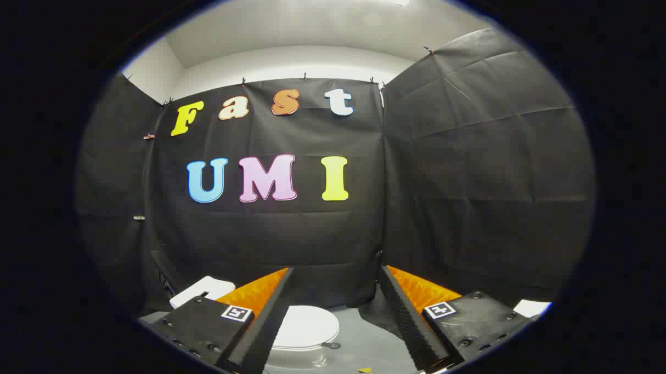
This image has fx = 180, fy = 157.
Is distance camera to the surface at x=374, y=163 smaller than 180 centimetres? True or false?
=> true
depth of the surface at x=375, y=130
No need to be exact.
=> 124 centimetres
How far does the surface at x=323, y=295 lie from the point of view of this shot? No need to be exact.
=> 108 centimetres
Compute the depth of the surface at x=293, y=111 in camera coordinates. No need to be exact.
=> 116 centimetres
What distance is the surface at x=323, y=285 from the camera at? No need to be exact.
=> 108 centimetres
Range to the surface at x=349, y=278? No need to be exact.
=> 112 centimetres
depth of the surface at x=324, y=189
No need to be exact.
=> 113 centimetres
